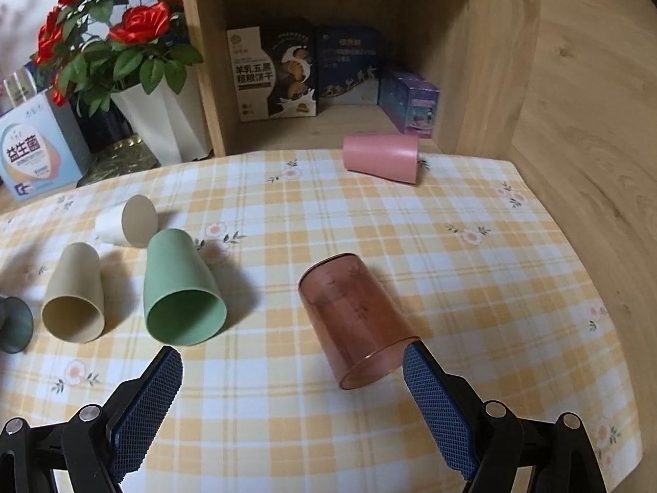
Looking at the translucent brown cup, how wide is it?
6.2cm

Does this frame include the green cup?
Yep

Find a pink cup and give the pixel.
(381, 158)

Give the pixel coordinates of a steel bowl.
There isn't a steel bowl in this view.

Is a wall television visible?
Nope

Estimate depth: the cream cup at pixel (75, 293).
23.2cm

